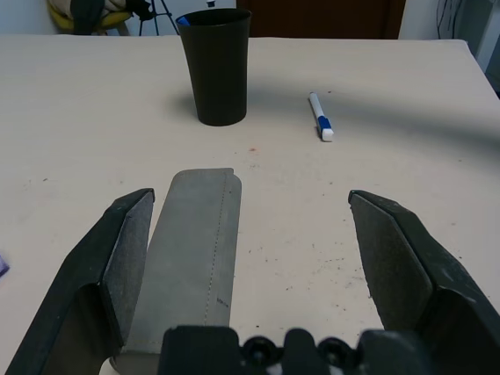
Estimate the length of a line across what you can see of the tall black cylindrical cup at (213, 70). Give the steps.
Physical span ≈ 13.1 cm
Opposite edges: (213, 9), (213, 125)
Span in the image = 125 − 9 = 116 px
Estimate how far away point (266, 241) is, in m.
0.25
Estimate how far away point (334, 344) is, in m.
0.06
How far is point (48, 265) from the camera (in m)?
0.25
